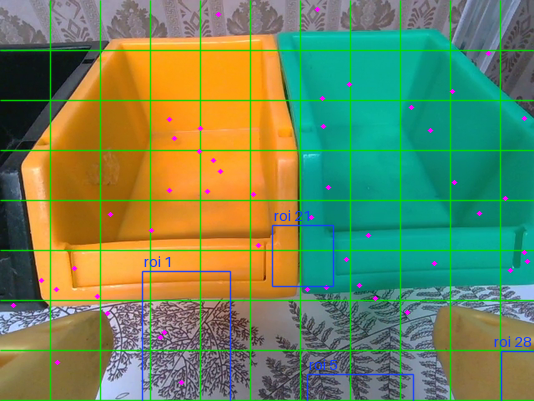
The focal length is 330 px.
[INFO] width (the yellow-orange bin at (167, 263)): 5 inches
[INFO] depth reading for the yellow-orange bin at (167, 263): 6 inches
